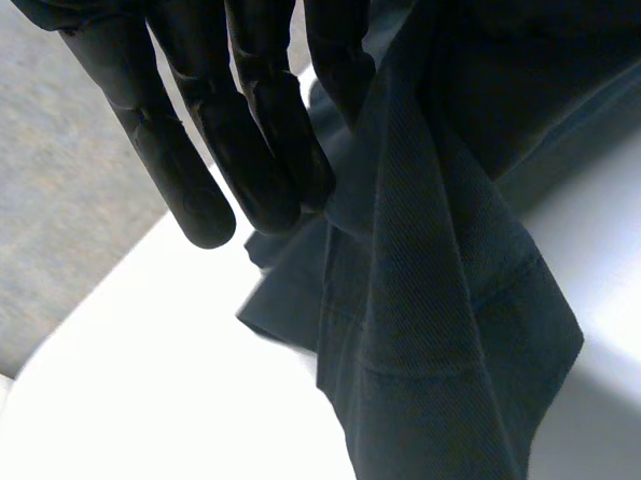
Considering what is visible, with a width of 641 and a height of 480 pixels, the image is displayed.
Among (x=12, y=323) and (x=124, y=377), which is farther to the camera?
(x=12, y=323)

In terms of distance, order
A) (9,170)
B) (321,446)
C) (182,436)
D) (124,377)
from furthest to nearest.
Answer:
(9,170), (124,377), (182,436), (321,446)

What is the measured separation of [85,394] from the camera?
0.404m

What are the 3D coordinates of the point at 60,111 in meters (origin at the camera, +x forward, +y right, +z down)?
(0.560, -0.347, -0.173)

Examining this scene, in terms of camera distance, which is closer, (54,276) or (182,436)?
(182,436)

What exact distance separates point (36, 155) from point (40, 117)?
1.98 inches

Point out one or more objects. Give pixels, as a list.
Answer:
- shorts (439, 299)

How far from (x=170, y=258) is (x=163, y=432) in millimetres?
260

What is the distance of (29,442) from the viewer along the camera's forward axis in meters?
0.414

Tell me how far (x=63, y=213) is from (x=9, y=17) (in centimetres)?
24.9

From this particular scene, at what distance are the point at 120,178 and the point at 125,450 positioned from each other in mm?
429

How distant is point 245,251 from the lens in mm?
381

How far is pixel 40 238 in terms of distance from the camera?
1.939 feet

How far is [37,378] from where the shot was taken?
1.768 feet

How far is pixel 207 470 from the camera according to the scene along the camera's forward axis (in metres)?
0.230

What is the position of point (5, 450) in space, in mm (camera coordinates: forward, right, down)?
(442, -331, 222)

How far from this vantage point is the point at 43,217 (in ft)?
1.922

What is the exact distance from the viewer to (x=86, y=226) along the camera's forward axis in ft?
2.011
